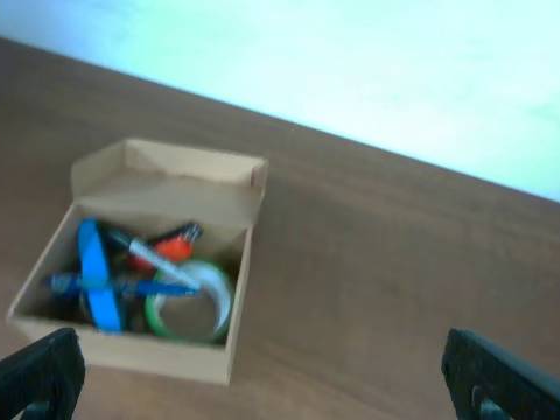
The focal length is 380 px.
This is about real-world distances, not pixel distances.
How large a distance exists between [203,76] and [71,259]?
418 mm

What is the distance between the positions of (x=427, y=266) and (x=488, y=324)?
0.097 meters

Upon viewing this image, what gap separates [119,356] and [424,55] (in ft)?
1.756

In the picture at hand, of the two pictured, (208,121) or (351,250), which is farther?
(208,121)

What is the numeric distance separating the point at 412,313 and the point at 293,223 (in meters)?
0.191

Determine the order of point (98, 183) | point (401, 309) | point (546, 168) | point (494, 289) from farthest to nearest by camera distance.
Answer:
point (546, 168)
point (494, 289)
point (401, 309)
point (98, 183)

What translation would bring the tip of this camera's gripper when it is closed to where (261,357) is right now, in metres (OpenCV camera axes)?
(-0.016, 0.127, 0.318)

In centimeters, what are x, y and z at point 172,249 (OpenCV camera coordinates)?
(-10.9, 4.0, 37.9)

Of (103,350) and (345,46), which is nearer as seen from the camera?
(103,350)

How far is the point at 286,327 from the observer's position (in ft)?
1.439

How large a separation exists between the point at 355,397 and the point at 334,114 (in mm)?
436

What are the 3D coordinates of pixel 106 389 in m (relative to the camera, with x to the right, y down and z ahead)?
(-0.175, 0.181, 0.374)

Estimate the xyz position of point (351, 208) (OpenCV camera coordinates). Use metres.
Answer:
(0.106, -0.003, 0.566)

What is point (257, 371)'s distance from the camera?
0.404m

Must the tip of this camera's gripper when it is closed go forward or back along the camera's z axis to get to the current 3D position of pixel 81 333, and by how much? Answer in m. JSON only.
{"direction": "forward", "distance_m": 0.214}

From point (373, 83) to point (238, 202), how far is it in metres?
0.301

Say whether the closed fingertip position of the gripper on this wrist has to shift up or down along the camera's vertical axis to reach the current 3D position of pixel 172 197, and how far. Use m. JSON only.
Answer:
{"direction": "up", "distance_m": 0.049}

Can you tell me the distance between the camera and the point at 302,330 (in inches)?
17.24

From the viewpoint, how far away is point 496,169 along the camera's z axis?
2.055ft

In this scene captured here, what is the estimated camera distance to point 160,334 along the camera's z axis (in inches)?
13.88

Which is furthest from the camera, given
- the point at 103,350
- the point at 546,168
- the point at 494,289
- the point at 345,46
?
the point at 546,168

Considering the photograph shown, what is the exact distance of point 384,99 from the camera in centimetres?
60.1

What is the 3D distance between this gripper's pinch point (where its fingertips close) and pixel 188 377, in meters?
0.335

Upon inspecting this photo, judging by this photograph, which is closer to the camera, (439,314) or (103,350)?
(103,350)

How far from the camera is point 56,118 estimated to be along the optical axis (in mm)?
620

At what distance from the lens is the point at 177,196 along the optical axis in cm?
44.2

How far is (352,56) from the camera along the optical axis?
0.569 m
